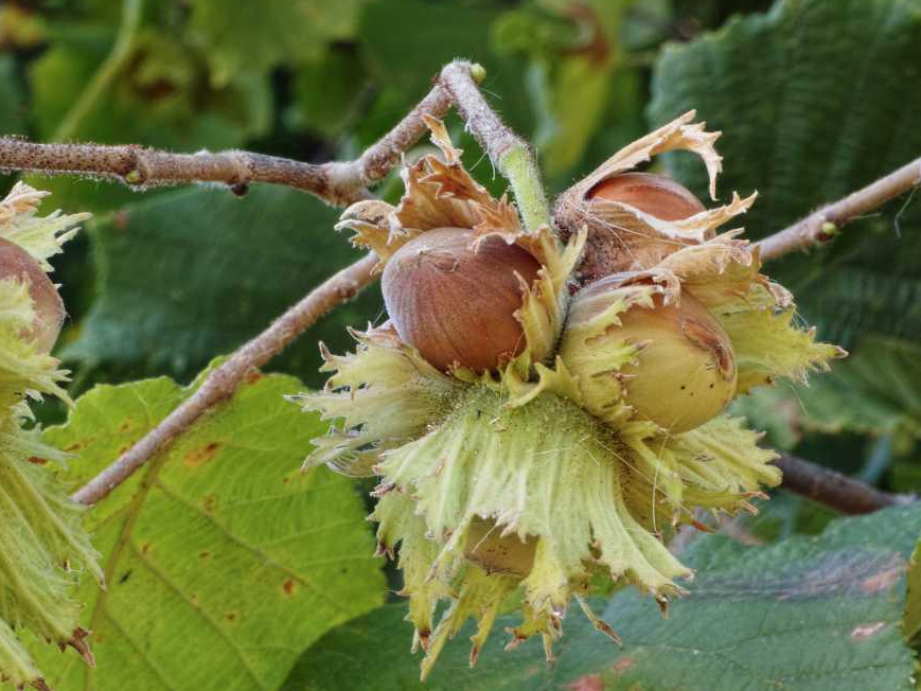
Prompt: Let me know the depth of the hazel branch at [176, 167]. Measure in inches. Number only.
Response: 10.5

Prompt: need width of the husk frill at [551, 404]
Measure in inches. Number only.
Response: 2.2

Prompt: Find the depth of the husk frill at [551, 404]. Measure in inches. Number only.
Response: 9.7

